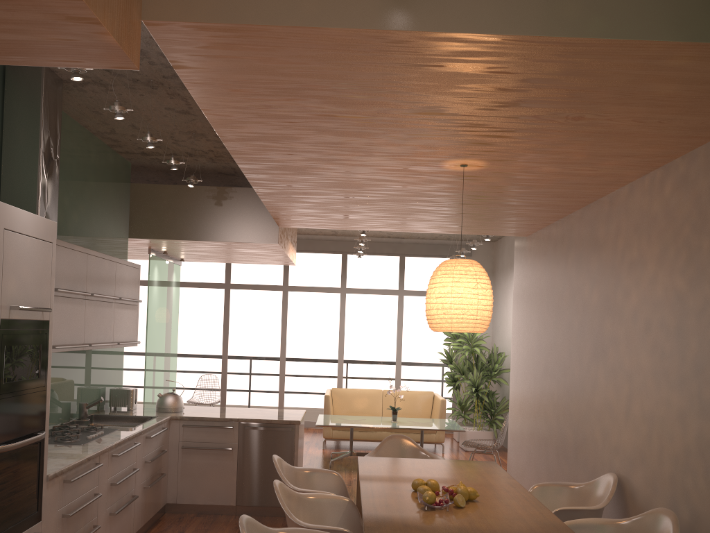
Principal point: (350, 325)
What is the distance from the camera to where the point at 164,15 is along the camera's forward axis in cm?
212

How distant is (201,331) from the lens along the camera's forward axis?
10.8 meters

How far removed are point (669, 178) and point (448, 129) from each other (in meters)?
1.43

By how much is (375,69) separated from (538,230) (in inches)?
156

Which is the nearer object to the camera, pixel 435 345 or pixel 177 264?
pixel 177 264

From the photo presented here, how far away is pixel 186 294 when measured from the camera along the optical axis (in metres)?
10.8

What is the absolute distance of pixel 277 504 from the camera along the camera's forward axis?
564 cm

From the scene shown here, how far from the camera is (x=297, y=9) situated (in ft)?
6.95

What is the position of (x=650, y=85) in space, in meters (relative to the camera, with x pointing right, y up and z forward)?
(1.23, 0.98, 2.50)

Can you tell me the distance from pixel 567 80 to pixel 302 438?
14.8 feet

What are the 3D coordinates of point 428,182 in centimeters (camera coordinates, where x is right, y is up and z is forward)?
(54, 99, 423)

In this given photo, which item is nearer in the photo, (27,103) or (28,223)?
(28,223)

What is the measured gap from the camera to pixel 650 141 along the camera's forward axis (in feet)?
10.5

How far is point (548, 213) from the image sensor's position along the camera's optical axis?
5.15m

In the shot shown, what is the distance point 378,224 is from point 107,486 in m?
3.37

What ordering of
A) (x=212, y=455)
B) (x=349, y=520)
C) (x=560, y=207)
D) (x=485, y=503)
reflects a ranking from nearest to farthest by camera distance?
(x=485, y=503), (x=349, y=520), (x=560, y=207), (x=212, y=455)

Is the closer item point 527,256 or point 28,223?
point 28,223

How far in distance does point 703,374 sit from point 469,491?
136cm

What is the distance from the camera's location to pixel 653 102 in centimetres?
267

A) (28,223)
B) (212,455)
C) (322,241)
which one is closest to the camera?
(28,223)

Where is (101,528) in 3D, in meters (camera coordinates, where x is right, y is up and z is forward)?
(-1.68, -1.36, 4.12)

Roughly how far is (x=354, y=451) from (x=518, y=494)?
536 centimetres

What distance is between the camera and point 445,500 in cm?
330
